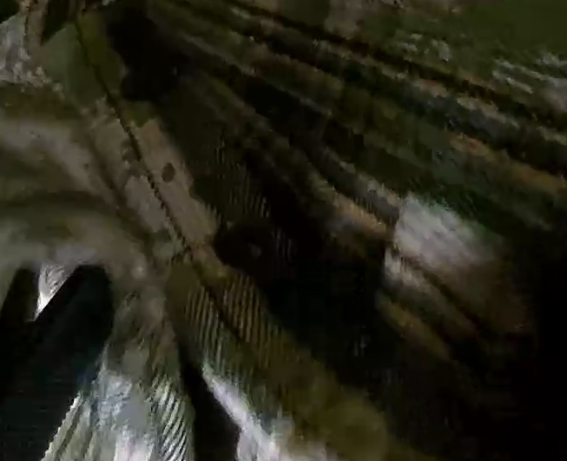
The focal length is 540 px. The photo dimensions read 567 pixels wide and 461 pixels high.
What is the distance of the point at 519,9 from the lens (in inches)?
3.86

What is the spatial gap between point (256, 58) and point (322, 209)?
6.0cm

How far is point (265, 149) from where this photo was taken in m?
0.17

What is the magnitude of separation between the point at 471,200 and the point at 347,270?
0.04m

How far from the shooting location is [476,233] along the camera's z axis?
109 millimetres

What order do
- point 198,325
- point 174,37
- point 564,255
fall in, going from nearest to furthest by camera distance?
point 564,255 → point 198,325 → point 174,37

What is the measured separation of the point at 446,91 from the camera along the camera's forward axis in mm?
114

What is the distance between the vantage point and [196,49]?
19.7 cm

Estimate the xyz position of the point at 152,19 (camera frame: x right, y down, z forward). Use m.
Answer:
(-0.060, -0.091, 0.219)

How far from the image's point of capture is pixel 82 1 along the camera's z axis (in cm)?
24.3

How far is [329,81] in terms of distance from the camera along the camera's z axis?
14.6 cm

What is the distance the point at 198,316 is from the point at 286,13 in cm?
9.7

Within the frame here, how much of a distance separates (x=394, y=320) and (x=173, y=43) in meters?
0.15

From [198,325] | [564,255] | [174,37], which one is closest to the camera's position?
[564,255]

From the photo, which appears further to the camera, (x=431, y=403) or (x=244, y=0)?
(x=244, y=0)

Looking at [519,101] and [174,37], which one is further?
[174,37]

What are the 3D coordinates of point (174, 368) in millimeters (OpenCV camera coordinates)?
(-31, 40, 149)

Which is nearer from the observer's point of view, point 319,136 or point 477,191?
point 477,191

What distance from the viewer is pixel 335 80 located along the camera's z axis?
144 millimetres

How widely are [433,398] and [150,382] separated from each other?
83 millimetres

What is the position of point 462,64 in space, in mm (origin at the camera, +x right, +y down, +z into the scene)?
(40, -36, 110)

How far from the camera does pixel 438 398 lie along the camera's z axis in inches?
4.16

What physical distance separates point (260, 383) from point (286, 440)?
0.055 feet
